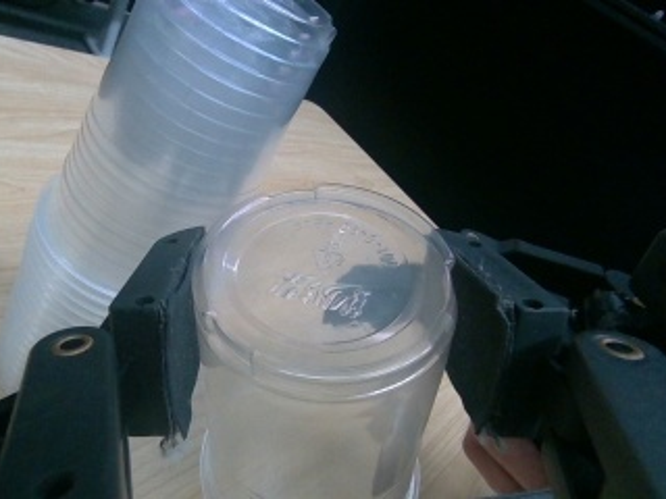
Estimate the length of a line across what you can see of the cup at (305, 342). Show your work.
True span ≈ 4.8 cm
Opposite edges: (200, 342), (448, 342)
Apparent span = 448 − 200 = 248 px
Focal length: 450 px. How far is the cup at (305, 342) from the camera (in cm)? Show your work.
Distance = focal length × true span / apparent span = 450 × 4.8 / 248 = 8.7 cm
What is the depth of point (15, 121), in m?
0.32
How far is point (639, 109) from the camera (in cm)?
78.3
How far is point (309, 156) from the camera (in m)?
0.54
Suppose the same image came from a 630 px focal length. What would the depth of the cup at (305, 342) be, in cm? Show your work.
Distance = focal length × true span / apparent span = 630 × 4.8 / 248 = 12.2 cm
